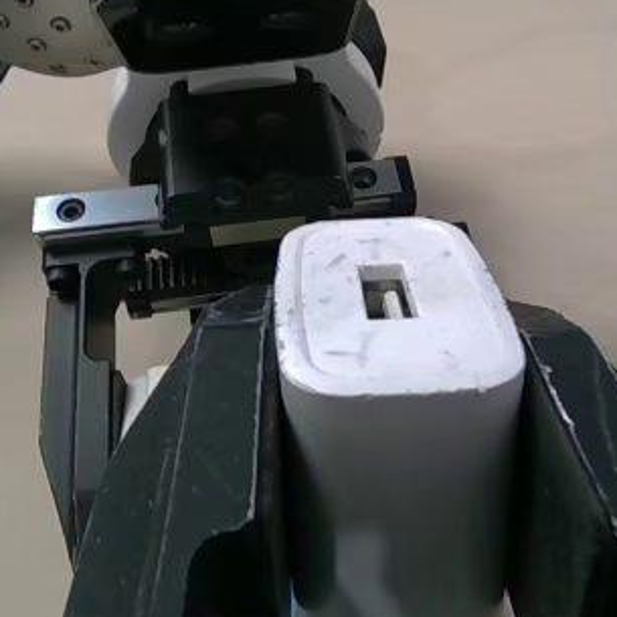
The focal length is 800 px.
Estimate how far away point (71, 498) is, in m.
0.132
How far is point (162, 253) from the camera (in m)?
0.171
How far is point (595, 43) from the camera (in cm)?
38.4
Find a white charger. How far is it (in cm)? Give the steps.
Pixel: (399, 353)
Edges: (298, 459), (510, 459)
Size in pixels = 510 - 298 = 212 px
Actual size ≈ 1.9 cm
Distance from the camera = focal length × actual size / size in pixels = 800 × 1.9 / 212 = 7.2 cm
